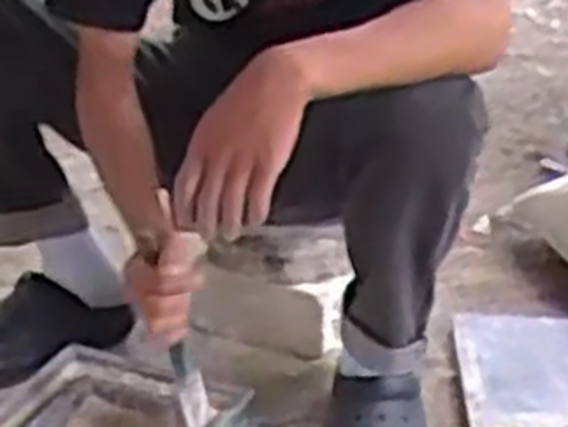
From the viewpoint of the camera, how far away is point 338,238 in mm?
1529

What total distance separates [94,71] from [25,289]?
0.332 meters

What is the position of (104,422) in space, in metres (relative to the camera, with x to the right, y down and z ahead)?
(-0.186, 0.217, 1.289)

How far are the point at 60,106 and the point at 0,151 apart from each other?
98 mm

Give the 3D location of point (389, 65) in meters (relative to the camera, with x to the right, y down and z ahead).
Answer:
(0.094, -0.132, 1.105)

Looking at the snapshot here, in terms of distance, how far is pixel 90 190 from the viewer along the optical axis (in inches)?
67.40

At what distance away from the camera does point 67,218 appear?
1.489 m

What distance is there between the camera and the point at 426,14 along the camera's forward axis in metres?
1.129

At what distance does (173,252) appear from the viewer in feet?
3.875

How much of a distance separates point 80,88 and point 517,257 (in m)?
0.806

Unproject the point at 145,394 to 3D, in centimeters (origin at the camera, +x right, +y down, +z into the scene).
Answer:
(-14.7, 19.2, 131.5)

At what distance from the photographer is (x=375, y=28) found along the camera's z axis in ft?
3.588

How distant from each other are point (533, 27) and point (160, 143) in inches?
63.15

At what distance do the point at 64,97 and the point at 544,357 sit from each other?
0.687 metres

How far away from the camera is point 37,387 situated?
131.3 cm

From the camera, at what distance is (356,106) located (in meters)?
1.091

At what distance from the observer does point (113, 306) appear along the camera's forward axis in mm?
1516
